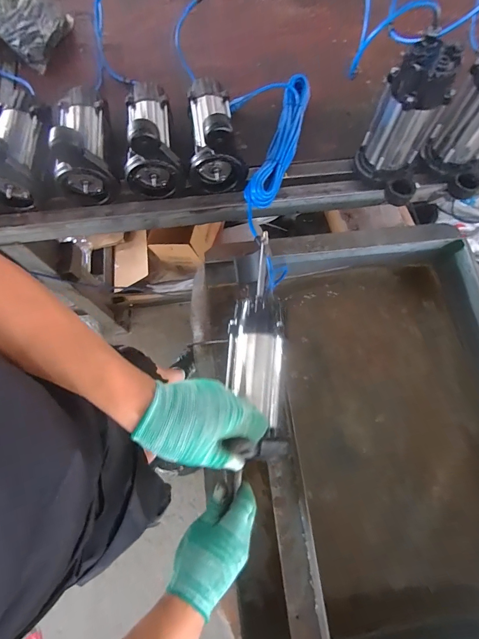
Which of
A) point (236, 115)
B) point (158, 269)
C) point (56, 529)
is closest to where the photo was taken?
point (56, 529)

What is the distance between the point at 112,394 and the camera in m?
0.307

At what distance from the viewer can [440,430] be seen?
70.6cm

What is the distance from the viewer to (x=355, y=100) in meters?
0.799

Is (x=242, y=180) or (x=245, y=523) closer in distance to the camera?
(x=245, y=523)

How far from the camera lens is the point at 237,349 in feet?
1.610

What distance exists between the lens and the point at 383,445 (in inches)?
28.37

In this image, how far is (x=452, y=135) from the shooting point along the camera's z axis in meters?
0.663

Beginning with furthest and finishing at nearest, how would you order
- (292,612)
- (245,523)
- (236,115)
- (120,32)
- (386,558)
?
(120,32), (236,115), (386,558), (292,612), (245,523)

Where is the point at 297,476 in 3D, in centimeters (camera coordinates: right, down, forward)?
(9.6, 26.2, 54.4)

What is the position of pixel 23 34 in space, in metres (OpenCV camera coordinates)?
(-0.492, -0.647, 0.744)

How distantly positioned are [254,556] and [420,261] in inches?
27.71

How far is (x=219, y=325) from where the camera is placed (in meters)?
0.726

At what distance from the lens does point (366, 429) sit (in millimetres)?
703

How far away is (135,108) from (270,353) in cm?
58.9

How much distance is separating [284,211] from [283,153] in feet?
0.380

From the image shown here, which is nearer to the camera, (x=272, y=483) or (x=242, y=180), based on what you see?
(x=272, y=483)

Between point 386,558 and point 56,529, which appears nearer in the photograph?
point 56,529

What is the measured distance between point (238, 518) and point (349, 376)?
0.394 m

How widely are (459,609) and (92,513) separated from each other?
0.654m

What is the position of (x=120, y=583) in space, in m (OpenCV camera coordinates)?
(-0.439, 0.973, 1.190)

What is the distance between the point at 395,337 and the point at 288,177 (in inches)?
16.73

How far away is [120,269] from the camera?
1.327 meters
